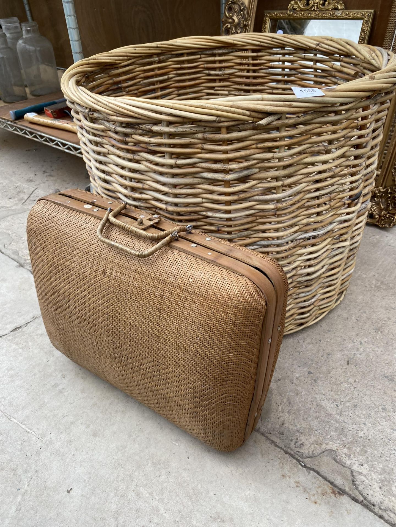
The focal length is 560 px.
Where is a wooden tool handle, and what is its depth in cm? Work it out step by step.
Position in the image: (50, 122)
Opposite edges: (24, 116), (76, 128)
Size in the image = sqrt((76 - 24)^2 + (128 - 116)^2) = 53 px
Physical size: about 16.6 cm
Distance = focal length * physical size / size in the image = 560 * 16.6 / 53 = 175.4 cm
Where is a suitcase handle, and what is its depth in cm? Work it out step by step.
Position in the image: (139, 230)
Opposite edges: (109, 218), (190, 231)
Size in the image = sqrt((190 - 109)^2 + (231 - 218)^2) = 82 px
Physical size: about 13.3 cm
Distance = focal length * physical size / size in the image = 560 * 13.3 / 82 = 90.8 cm
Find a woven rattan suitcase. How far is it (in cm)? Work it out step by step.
Position in the image: (160, 312)
Opposite edges: (32, 213), (266, 392)
Size in the image = sqrt((266 - 32)^2 + (392 - 213)^2) = 295 px
Physical size: about 48.0 cm
Distance = focal length * physical size / size in the image = 560 * 48.0 / 295 = 91.1 cm
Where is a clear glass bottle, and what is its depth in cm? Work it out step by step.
Position in the image: (37, 61)
Opposite edges: (27, 22), (46, 93)
Size in the image = sqrt((46 - 27)^2 + (93 - 22)^2) = 73 px
Physical size: about 27.7 cm
Distance = focal length * physical size / size in the image = 560 * 27.7 / 73 = 212.5 cm
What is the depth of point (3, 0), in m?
2.472
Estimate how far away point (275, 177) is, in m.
0.944
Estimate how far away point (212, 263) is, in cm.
85.5
